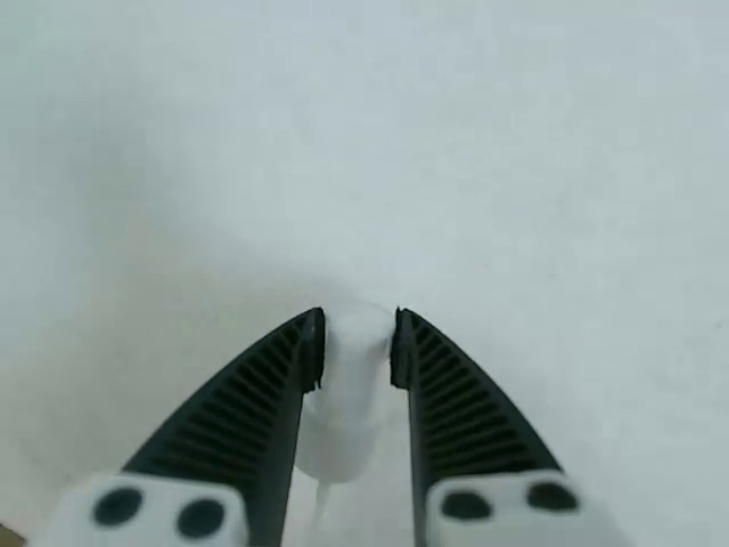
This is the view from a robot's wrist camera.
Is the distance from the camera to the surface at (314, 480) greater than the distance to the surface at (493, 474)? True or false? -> True
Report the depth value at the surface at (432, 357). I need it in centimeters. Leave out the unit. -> 11.7
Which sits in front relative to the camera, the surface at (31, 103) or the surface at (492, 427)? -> surface at (492, 427)
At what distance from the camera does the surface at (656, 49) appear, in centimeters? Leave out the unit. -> 13.6
